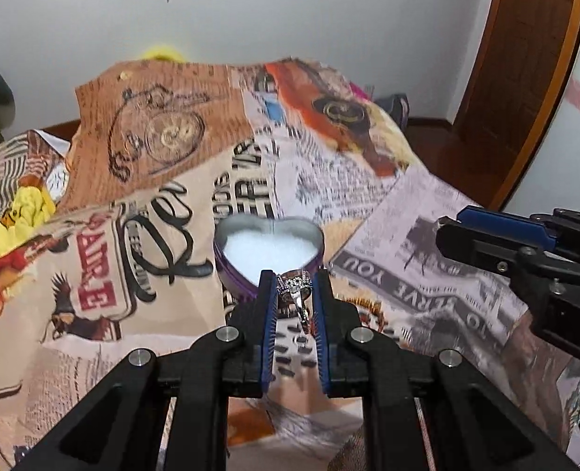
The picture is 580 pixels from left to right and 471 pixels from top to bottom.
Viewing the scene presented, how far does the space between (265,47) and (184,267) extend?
138.4 cm

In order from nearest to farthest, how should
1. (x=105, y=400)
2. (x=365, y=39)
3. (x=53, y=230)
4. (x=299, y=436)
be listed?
1. (x=105, y=400)
2. (x=299, y=436)
3. (x=53, y=230)
4. (x=365, y=39)

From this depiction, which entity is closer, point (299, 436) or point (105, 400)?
point (105, 400)

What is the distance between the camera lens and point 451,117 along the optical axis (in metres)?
1.935

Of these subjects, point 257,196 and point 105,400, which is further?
point 257,196

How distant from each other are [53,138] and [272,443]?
3.226 ft

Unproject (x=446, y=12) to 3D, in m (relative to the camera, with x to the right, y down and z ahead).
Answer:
(1.030, -1.428, 1.254)

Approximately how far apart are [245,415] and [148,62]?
0.813m

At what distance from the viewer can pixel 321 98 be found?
0.702m

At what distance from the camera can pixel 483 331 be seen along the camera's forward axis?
207 mm

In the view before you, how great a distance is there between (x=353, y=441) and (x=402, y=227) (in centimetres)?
24.9

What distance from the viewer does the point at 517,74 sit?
1211 mm

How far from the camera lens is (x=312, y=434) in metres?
0.144

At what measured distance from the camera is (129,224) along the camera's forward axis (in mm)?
284

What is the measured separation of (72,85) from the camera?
3.264 ft

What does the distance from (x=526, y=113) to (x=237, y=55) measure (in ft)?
5.923

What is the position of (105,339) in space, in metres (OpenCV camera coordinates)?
(-0.159, 0.095, 0.202)

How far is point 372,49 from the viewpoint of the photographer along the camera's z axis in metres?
1.398

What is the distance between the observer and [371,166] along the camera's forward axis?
409 mm

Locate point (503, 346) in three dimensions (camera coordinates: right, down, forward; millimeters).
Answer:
(201, 113, 204)

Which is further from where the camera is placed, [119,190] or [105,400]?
[119,190]

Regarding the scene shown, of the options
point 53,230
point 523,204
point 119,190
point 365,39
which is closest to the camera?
point 53,230

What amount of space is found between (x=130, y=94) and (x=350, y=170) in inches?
19.22
